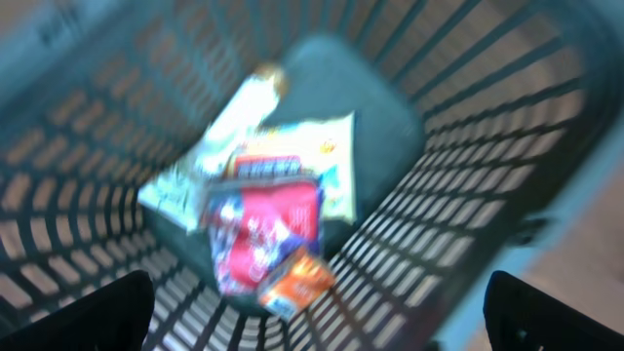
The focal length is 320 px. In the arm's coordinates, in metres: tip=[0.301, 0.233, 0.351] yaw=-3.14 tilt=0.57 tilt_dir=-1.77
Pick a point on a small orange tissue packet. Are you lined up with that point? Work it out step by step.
Small orange tissue packet: at (293, 286)
Where the gripper would land: (282, 231)
Gap right in the image ≈ 0.014 m
Gap up in the image ≈ -0.058 m
Image right, in the arm's axes = (cos(yaw), sin(yaw)) = (cos(-3.14), sin(-3.14)) = (-1.000, -0.002)
Image up, in the arm's axes = (-sin(yaw), cos(yaw)) = (0.002, -1.000)
Move = gap right × image right + gap up × image up = 0.014 × (-1.000, -0.002) + (-0.058) × (0.002, -1.000) = (-0.014, 0.058) m
Target = tip + move = (0.301, 0.233) + (-0.014, 0.058) = (0.287, 0.291) m
Distance to move = √((-0.014)² + 0.058²) = 0.060 m
Lined up (within 0.02 m)? 0.060 ≥ 0.02, so no
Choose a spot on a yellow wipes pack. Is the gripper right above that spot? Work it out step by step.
Yellow wipes pack: at (304, 147)
Where the gripper would land: (282, 231)
Gap right in the image ≈ 0.026 m
Gap up in the image ≈ 0.097 m
Image right, in the arm's axes = (cos(yaw), sin(yaw)) = (cos(-3.14), sin(-3.14)) = (-1.000, -0.002)
Image up, in the arm's axes = (-sin(yaw), cos(yaw)) = (0.002, -1.000)
Move = gap right × image right + gap up × image up = 0.026 × (-1.000, -0.002) + 0.097 × (0.002, -1.000) = (-0.026, -0.097) m
Target = tip + move = (0.301, 0.233) + (-0.026, -0.097) = (0.275, 0.136) m
Distance to move = √((-0.026)² + (-0.097)²) = 0.100 m
Lined up (within 0.02 m)? 0.100 ≥ 0.02, so no
